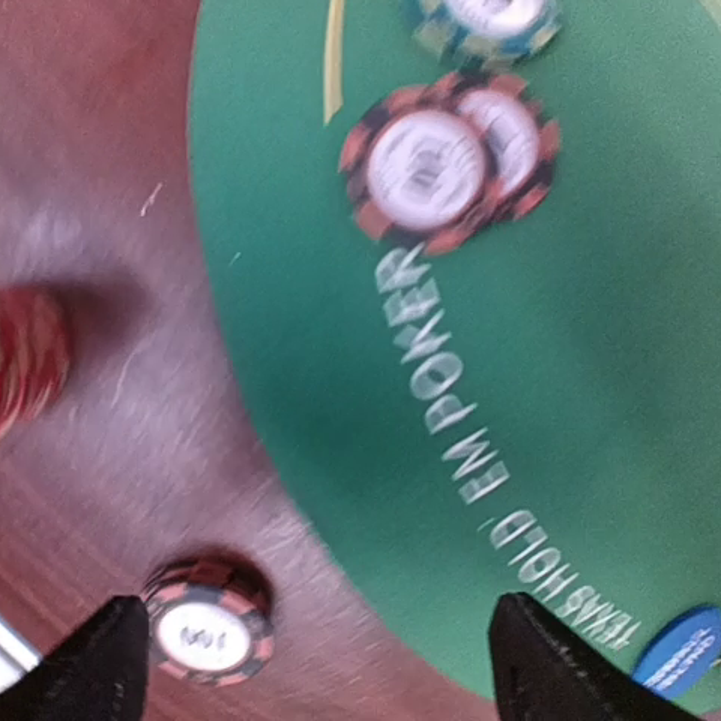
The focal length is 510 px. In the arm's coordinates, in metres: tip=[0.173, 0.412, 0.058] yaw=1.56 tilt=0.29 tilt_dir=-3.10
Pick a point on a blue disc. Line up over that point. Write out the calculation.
Blue disc: at (684, 652)
Going straight down, the gripper lands at: (322, 535)
Gap right in the picture ≈ 0.144 m
Gap up in the picture ≈ -0.070 m
Picture right, in the arm's axes = (cos(yaw), sin(yaw)) = (cos(1.56), sin(1.56)) = (0.011, 1.000)
Picture up, in the arm's axes = (-sin(yaw), cos(yaw)) = (-1.000, 0.011)
Move = gap right · picture right + gap up · picture up = 0.144 · (0.011, 1.000) + (-0.070) · (-1.000, 0.011) = (0.072, 0.143) m
New position = tip + move = (0.173, 0.412) + (0.072, 0.143) = (0.245, 0.555) m
Distance to move = √(0.072² + 0.143²) = 0.160 m
Lined up already (within 0.02 m)? 0.160 ≥ 0.02, so no
